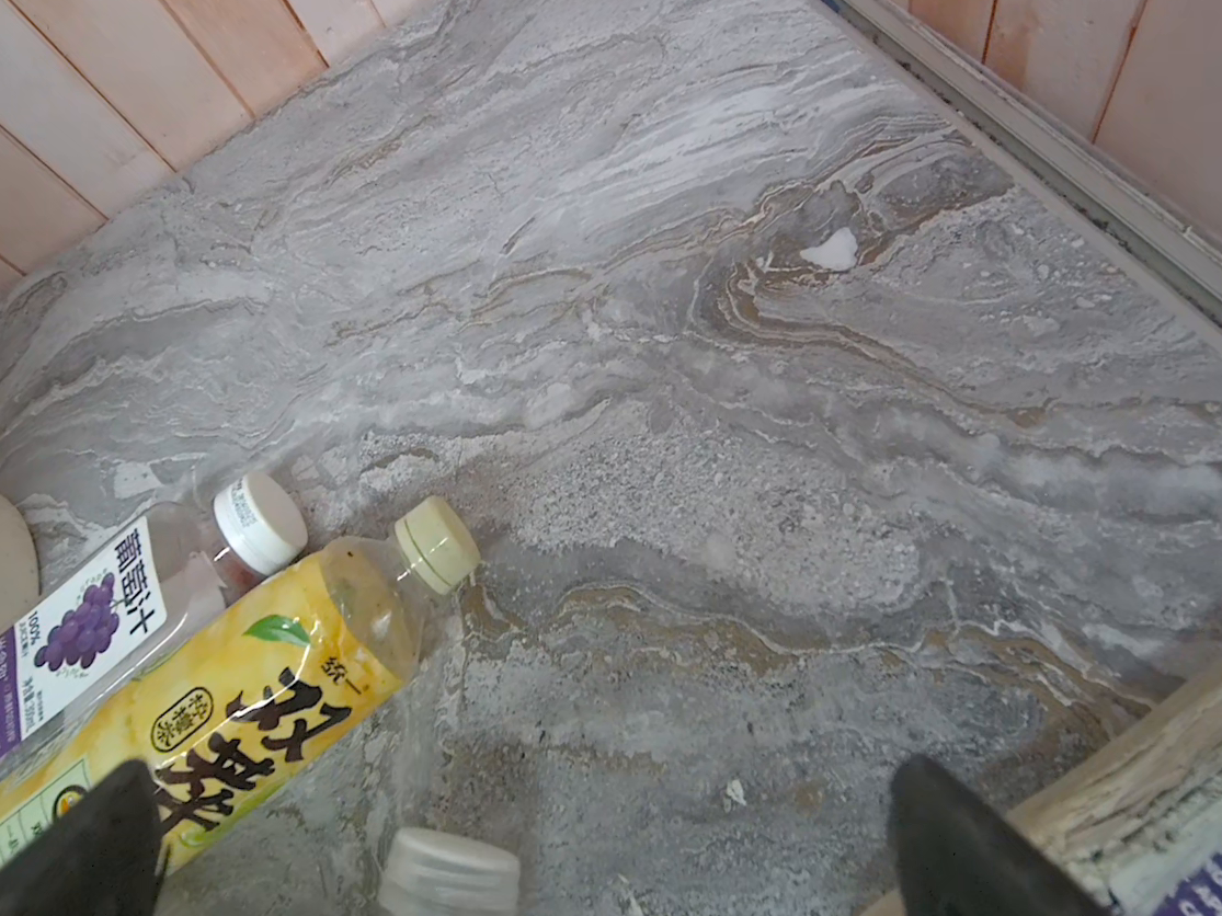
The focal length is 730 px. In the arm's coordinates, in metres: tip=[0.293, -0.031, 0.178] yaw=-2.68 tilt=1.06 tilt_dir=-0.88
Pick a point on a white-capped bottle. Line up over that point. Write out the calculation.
White-capped bottle: pixel (189, 554)
Where the gripper would land: (721, 833)
Offset right in the picture ~ -0.191 m
Offset up in the picture ~ 0.095 m
Picture right, in the arm's axes = (cos(yaw), sin(yaw)) = (cos(-2.68), sin(-2.68)) = (-0.895, -0.445)
Picture up, in the arm's axes = (-sin(yaw), cos(yaw)) = (0.445, -0.895)
Move = offset right * picture right + offset up * picture up = -0.191 * (-0.895, -0.445) + 0.095 * (0.445, -0.895) = (0.213, 0.000) m
New position = tip + move = (0.293, -0.031) + (0.213, 0.000) = (0.506, -0.031) m
Distance to move = sqrt(0.213**2 + 0.000**2) = 0.213 m
Already lined up (within 0.02 m)? 0.213 >= 0.02, so no
